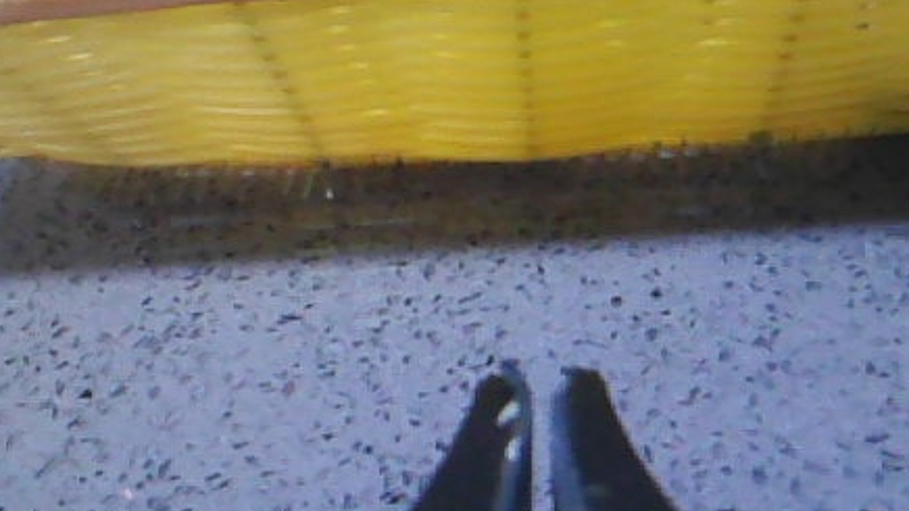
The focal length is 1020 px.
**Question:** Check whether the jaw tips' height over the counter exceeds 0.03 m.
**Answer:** yes

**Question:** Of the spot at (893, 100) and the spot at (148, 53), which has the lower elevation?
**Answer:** the spot at (893, 100)

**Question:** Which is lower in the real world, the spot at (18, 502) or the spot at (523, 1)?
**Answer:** the spot at (18, 502)

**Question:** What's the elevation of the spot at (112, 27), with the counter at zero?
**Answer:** roughly 0.058 m

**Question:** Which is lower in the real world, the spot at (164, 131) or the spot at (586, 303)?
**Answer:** the spot at (586, 303)

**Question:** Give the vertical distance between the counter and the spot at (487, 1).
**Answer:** roughly 0.059 m

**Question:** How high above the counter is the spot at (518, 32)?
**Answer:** roughly 0.051 m

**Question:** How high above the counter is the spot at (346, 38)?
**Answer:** roughly 0.051 m

